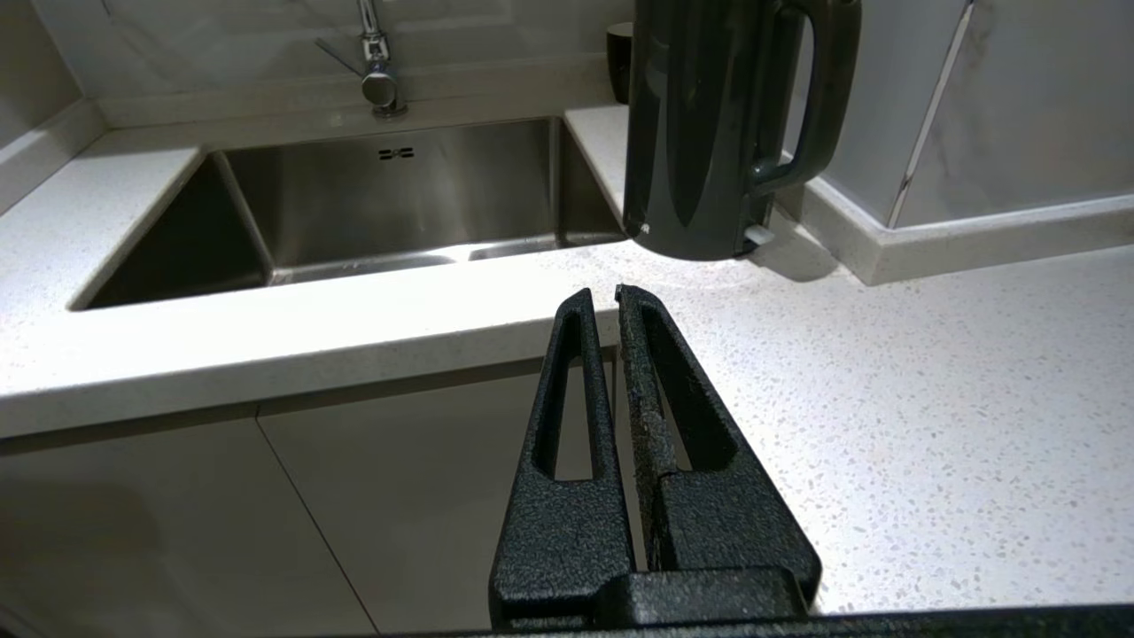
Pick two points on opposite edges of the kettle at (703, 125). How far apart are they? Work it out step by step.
Real size ≈ 16.3 cm
Edge pixels: (629, 122), (839, 133)
Apparent size = √((839 − 629)² + (133 − 122)²) = 210 px
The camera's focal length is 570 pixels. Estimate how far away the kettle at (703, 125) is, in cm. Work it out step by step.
Depth = focal length × real size ÷ apparent size = 570 × 16.3 ÷ 210 = 44.2 cm
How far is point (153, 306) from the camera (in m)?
0.483
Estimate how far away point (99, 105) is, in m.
0.797
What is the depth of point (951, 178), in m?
0.439
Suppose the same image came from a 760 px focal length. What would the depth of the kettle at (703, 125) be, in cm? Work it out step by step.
Depth = focal length × real size ÷ apparent size = 760 × 16.3 ÷ 210 = 59.0 cm
